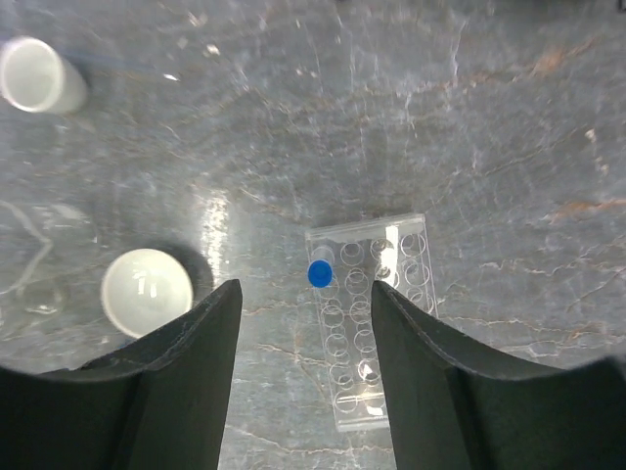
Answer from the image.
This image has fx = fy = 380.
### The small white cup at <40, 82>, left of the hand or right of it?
Left.

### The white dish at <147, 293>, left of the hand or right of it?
Left.

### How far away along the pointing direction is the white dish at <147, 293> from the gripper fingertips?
6.6 centimetres.

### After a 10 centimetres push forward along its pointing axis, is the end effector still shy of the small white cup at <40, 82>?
Yes.

